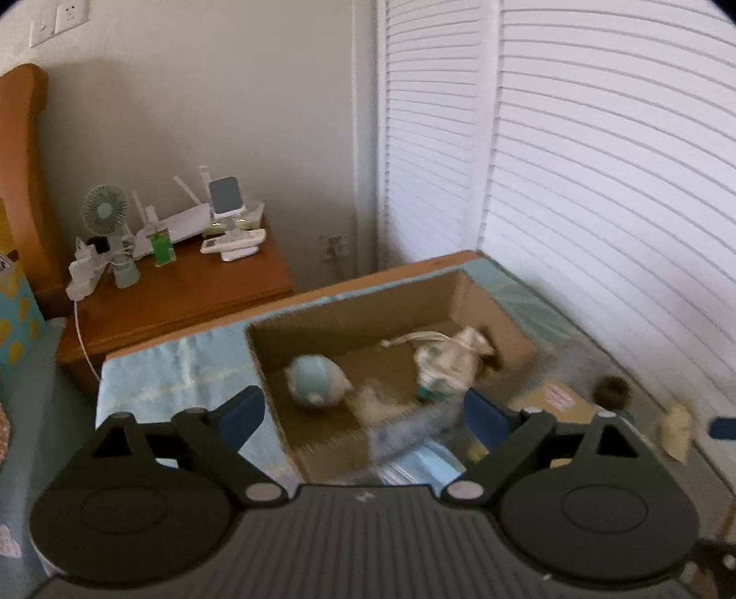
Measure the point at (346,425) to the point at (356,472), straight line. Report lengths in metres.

0.047 meters.

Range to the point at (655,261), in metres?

0.273 meters.

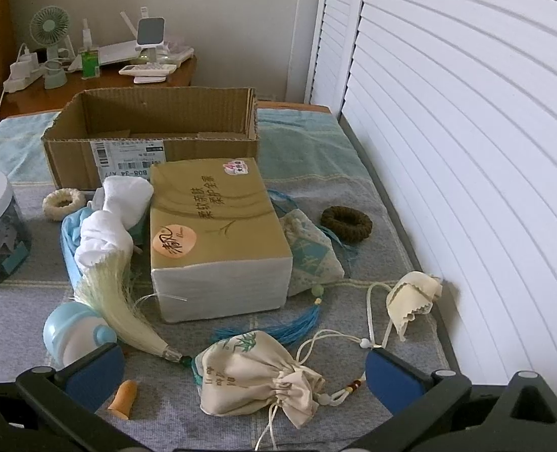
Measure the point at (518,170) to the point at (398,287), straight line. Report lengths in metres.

0.131 meters.

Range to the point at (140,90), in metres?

0.438 meters.

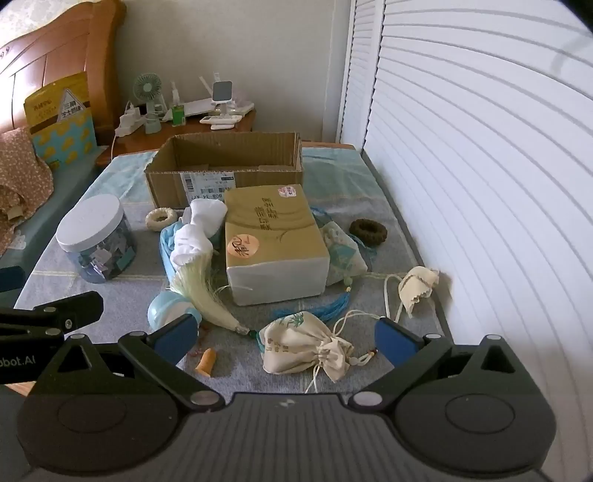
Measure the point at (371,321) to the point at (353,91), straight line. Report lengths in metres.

0.816 meters.

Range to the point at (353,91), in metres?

0.788 meters.

